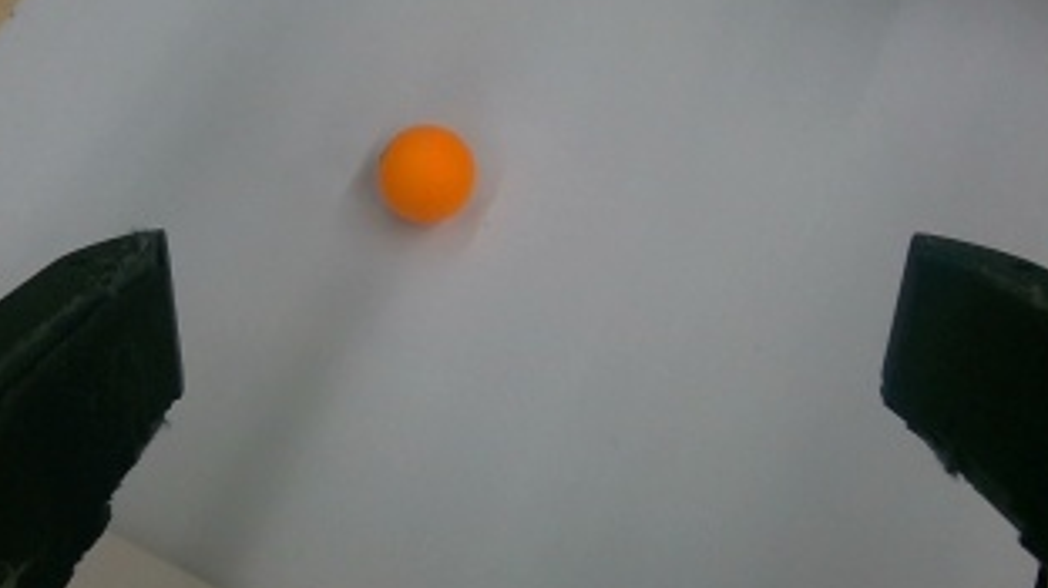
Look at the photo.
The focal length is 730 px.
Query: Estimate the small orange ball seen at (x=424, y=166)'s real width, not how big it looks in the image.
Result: Roughly 4 cm.
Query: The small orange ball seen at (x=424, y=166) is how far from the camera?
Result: 29 cm, roughly.
